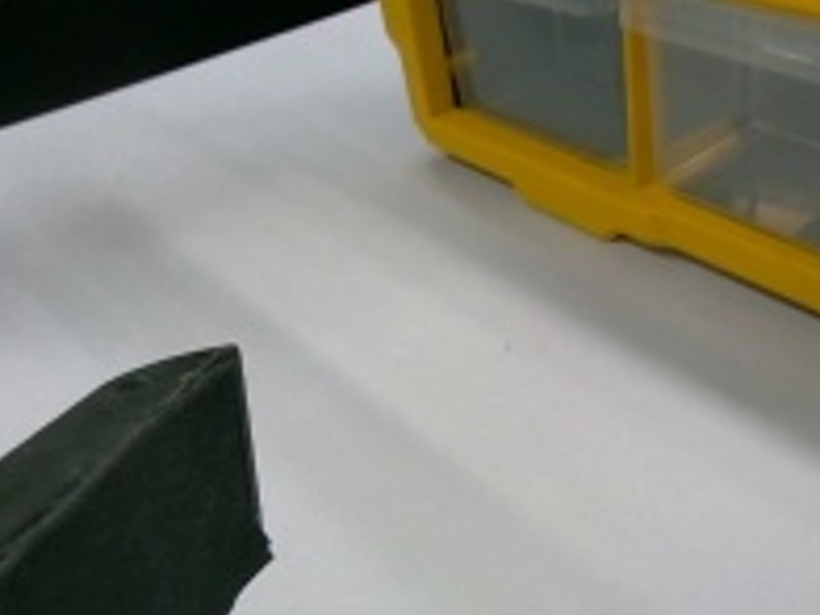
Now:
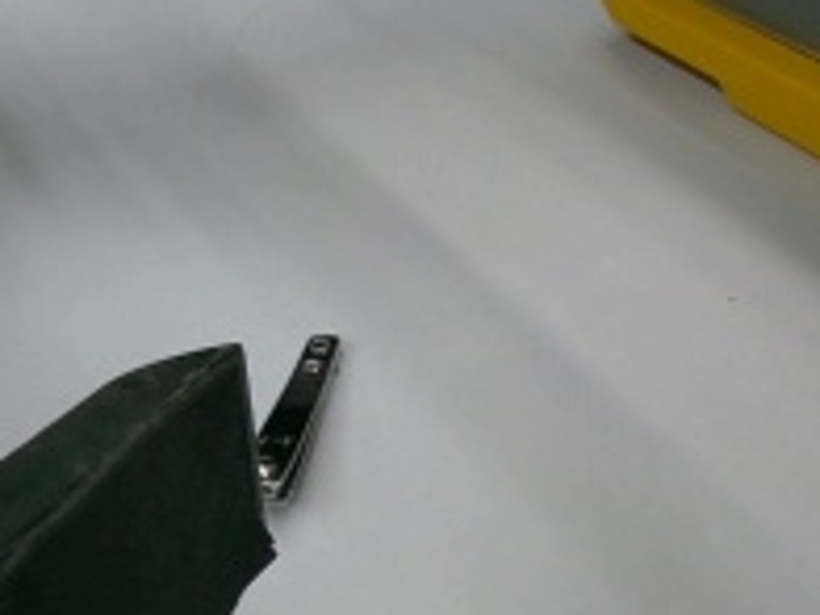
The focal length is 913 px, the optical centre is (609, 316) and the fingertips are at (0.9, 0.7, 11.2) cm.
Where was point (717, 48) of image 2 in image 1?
[509, 157]
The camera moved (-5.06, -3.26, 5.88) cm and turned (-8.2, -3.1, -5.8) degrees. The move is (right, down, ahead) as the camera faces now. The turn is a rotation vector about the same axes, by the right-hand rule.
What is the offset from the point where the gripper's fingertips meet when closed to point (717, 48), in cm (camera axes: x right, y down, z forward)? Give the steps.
In image 1: (509, 157)
Lens distortion: small
Without the rotation = (509, 157) rotated by (8.2, 3.1, 5.8) degrees = (580, 12)
Disparity in x = 580 - 717 = -137 px
Pixels from centre = 580 - 609 = -29 px
Depth = (focal length * move right - pixels from centre * move ahead) / disparity = (913 * (-5.06) - (-29) * 5.88) / (-137) = (-4619.78 - (-170.52)) / (-137) = -4449.26 / (-137) = 32.5 cm
Right of the camera = (x - centre x) * depth / focal length = (717 - 609) * 32.5 / 913 = 3.8 cm
Down from the camera = (y - centre y) * depth / focal length = (48 - 316) * 32.5 / 913 = -9.5 cm
From the fingertips = (right, down, depth) - fingertips = (3.8, -9.5, 32.5) - (0.9, 0.7, 11.2) = (2.9, -10.2, 21.3) cm
Between the fingers? no
